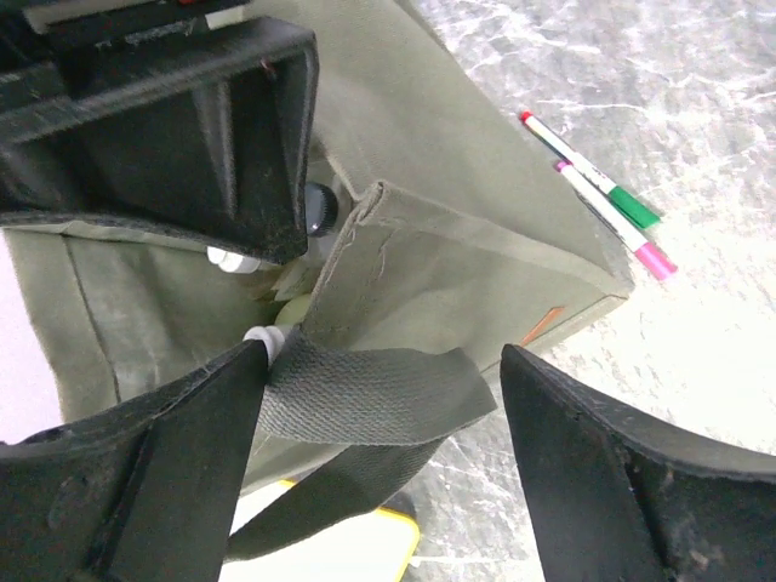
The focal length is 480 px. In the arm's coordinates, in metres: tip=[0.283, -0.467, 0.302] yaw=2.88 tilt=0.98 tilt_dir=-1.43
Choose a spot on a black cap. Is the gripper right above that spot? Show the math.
Black cap: at (321, 206)
Where the gripper would land: (567, 318)
Offset right in the picture ≈ -0.114 m
Offset up in the picture ≈ 0.074 m
Picture right, in the arm's axes = (cos(yaw), sin(yaw)) = (cos(2.88), sin(2.88)) = (-0.966, 0.259)
Picture up, in the arm's axes = (-sin(yaw), cos(yaw)) = (-0.259, -0.966)
Move = offset right × picture right + offset up × picture up = -0.114 × (-0.966, 0.259) + 0.074 × (-0.259, -0.966) = (0.091, -0.101) m
Target = tip + move = (0.283, -0.467) + (0.091, -0.101) = (0.374, -0.568) m
Distance to move = √(0.091² + (-0.101)²) = 0.136 m
Lined up (within 0.02 m)? 0.136 ≥ 0.02, so no
